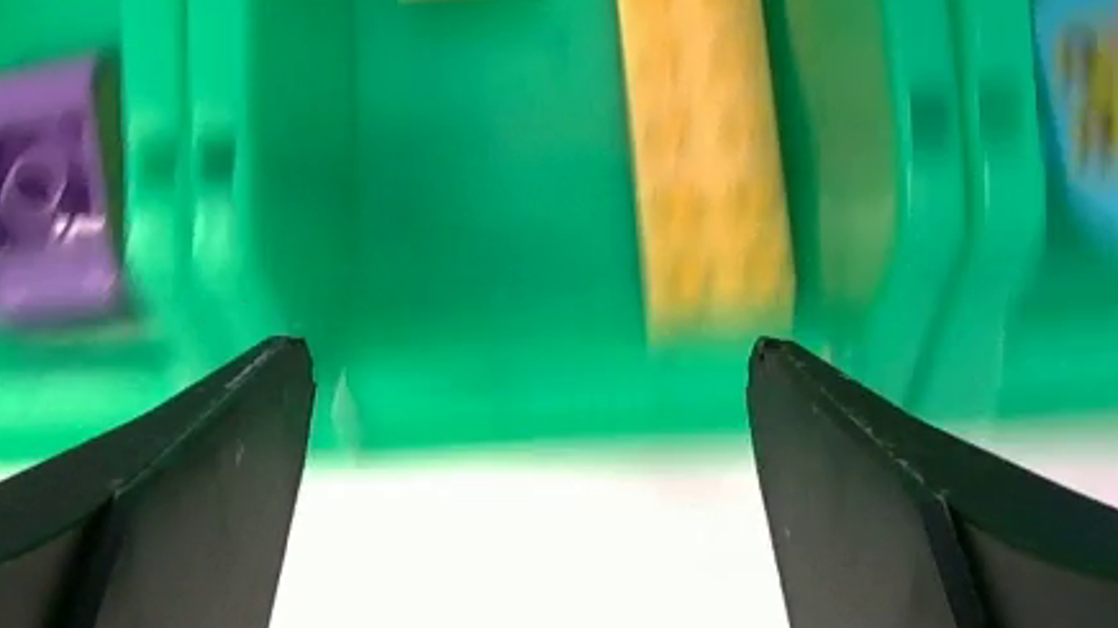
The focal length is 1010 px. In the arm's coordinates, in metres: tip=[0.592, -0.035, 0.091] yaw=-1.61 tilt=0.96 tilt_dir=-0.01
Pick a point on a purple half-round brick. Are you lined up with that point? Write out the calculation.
Purple half-round brick: pixel (34, 134)
Spot straight below the gripper: (538, 353)
Error right in the image ≈ -0.111 m
Error up in the image ≈ 0.047 m
Image right, in the arm's axes = (cos(yaw), sin(yaw)) = (cos(-1.61), sin(-1.61)) = (-0.039, -0.999)
Image up, in the arm's axes = (-sin(yaw), cos(yaw)) = (0.999, -0.039)
Move = error right · image right + error up · image up = -0.111 · (-0.039, -0.999) + 0.047 · (0.999, -0.039) = (0.051, 0.109) m
Goal = tip + move = (0.592, -0.035) + (0.051, 0.109) = (0.643, 0.074) m
Length of the move = √(0.051² + 0.109²) = 0.120 m
Lined up (within 0.02 m)? 0.120 ≥ 0.02, so no
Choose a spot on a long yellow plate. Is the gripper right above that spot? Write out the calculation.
Long yellow plate: pixel (714, 211)
Spot straight below the gripper: (538, 353)
Error right in the image ≈ 0.036 m
Error up in the image ≈ 0.028 m
Image right, in the arm's axes = (cos(yaw), sin(yaw)) = (cos(-1.61), sin(-1.61)) = (-0.039, -0.999)
Image up, in the arm's axes = (-sin(yaw), cos(yaw)) = (0.999, -0.039)
Move = error right · image right + error up · image up = 0.036 · (-0.039, -0.999) + 0.028 · (0.999, -0.039) = (0.027, -0.037) m
Goal = tip + move = (0.592, -0.035) + (0.027, -0.037) = (0.619, -0.072) m
Length of the move = √(0.027² + (-0.037)²) = 0.046 m
Lined up (within 0.02 m)? 0.046 ≥ 0.02, so no
